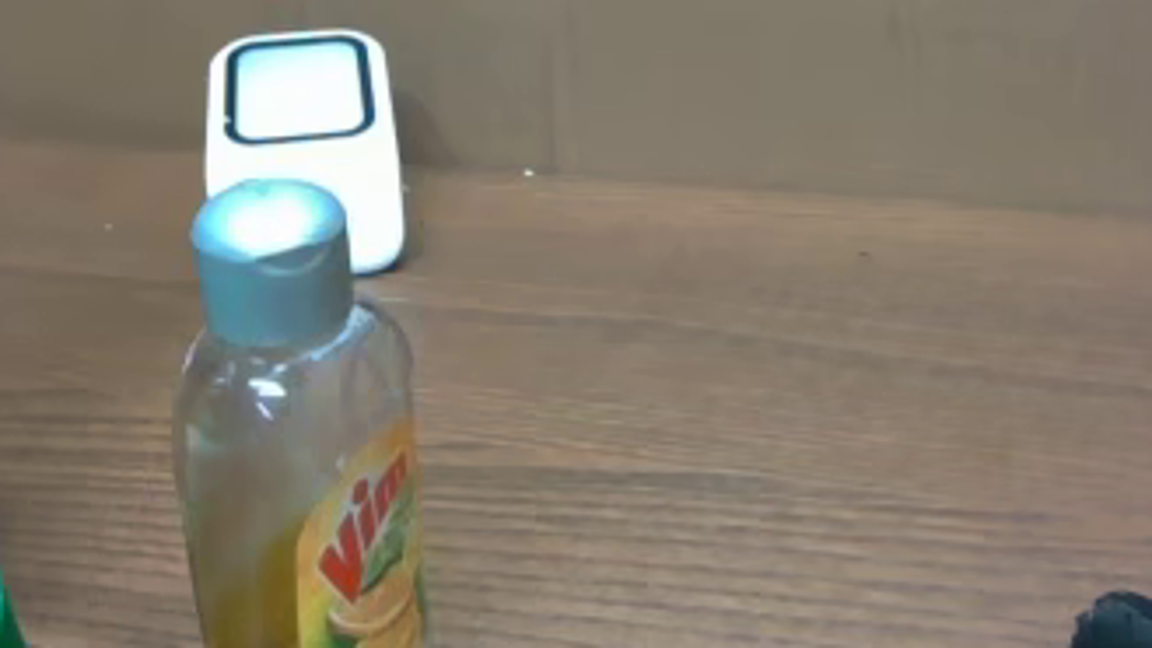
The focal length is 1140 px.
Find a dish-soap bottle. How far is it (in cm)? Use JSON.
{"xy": [299, 460], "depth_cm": 23.3}
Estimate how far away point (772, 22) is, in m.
0.59
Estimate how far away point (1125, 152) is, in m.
0.57
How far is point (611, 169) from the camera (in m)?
0.65
